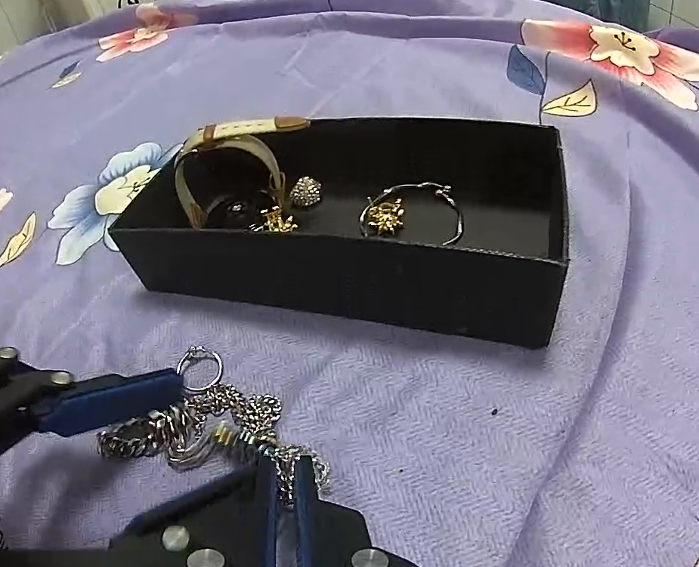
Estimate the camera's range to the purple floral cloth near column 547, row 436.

roughly 136 mm

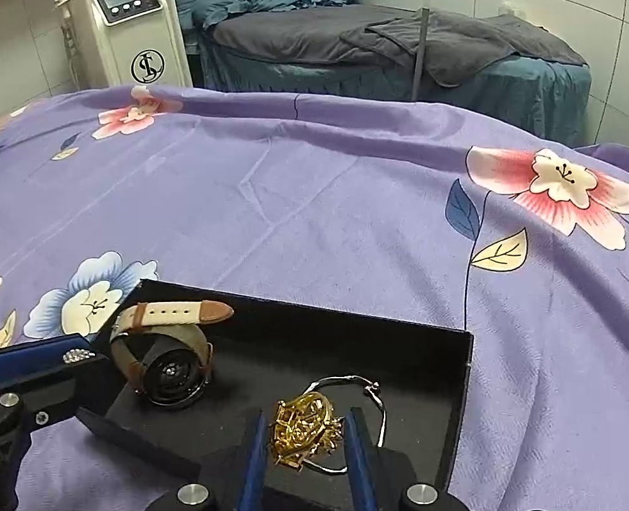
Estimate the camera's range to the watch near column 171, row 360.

roughly 217 mm

